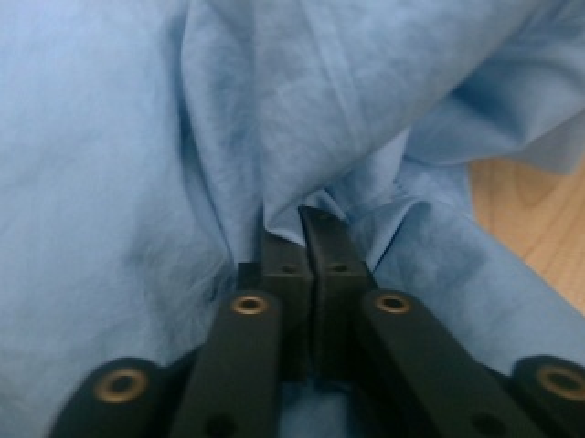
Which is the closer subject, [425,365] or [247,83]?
[425,365]

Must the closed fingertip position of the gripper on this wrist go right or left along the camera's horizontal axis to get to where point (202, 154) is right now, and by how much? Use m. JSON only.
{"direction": "left", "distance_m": 0.024}

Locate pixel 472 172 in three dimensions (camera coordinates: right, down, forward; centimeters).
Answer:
(6.4, -1.7, 14.8)

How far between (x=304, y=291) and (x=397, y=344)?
0.022m

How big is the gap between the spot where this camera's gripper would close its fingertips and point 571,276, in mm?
91

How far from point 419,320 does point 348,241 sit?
0.081ft

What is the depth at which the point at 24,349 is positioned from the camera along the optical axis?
0.282 feet

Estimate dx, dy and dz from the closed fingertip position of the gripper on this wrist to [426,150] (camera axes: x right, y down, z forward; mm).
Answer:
(38, -26, 2)

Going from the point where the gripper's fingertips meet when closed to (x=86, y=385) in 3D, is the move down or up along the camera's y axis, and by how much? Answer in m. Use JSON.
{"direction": "down", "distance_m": 0.018}

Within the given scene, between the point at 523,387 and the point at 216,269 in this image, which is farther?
the point at 216,269

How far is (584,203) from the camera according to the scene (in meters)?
0.146

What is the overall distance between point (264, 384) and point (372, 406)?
0.028 m

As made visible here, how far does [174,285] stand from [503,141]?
0.092m

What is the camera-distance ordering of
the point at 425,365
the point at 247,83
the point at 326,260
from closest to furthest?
the point at 425,365 < the point at 326,260 < the point at 247,83

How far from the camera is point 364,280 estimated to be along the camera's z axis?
0.078 meters

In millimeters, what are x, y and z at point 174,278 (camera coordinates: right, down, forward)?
(-30, 15, 97)

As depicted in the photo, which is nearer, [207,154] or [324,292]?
[324,292]

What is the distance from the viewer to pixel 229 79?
10.1cm

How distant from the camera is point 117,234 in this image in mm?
96

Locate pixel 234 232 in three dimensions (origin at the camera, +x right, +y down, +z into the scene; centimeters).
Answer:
(-1.5, 0.4, 10.2)

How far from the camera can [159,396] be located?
5.5 centimetres

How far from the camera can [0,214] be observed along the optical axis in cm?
10.0

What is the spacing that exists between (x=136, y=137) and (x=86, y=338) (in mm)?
55

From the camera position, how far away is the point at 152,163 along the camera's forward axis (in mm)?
105

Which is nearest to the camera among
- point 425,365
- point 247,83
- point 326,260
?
point 425,365

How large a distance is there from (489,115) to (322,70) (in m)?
0.055

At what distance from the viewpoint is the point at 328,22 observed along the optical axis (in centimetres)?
7.4
